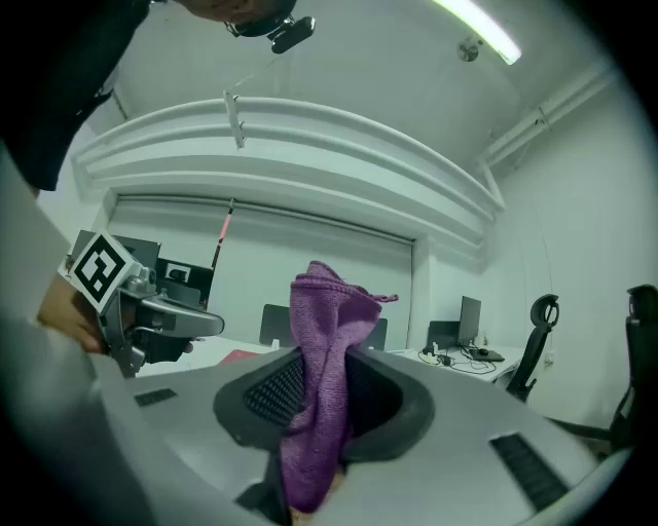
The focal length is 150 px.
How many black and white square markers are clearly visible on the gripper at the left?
There is one black and white square marker clearly visible.
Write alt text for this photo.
Fisheye view of a gripper holding up a purple cloth in a white office, with a person holding another gripper at the left.
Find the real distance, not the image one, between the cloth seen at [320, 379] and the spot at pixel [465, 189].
around 244.6cm
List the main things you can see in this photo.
A cloth held in a gripper, a second hand-held gripper with a black and white marker, a person, office chairs, monitors, desks and a ceiling light.
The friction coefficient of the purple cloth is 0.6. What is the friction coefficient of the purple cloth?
0.6
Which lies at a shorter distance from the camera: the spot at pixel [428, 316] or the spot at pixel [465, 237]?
the spot at pixel [428, 316]
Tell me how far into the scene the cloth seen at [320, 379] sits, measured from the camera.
around 8.9cm
